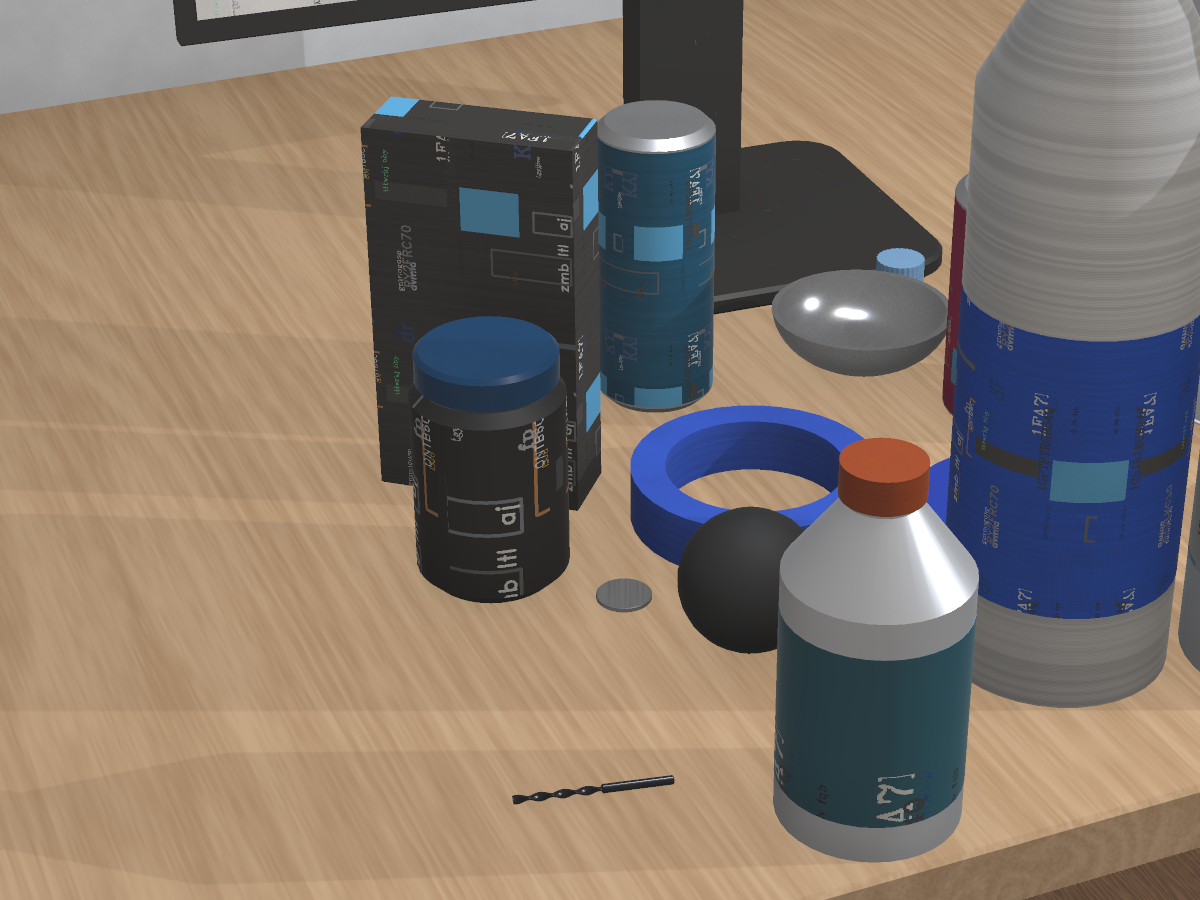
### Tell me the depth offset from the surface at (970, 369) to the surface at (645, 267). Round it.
8 inches.

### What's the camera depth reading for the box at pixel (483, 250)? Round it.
41 inches.

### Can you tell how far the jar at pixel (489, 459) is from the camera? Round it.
39 inches.

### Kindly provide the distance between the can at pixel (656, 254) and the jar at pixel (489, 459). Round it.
7 inches.

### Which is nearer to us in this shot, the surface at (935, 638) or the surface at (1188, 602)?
The surface at (935, 638).

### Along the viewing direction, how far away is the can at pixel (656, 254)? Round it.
45 inches.

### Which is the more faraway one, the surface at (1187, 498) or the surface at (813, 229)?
The surface at (813, 229).

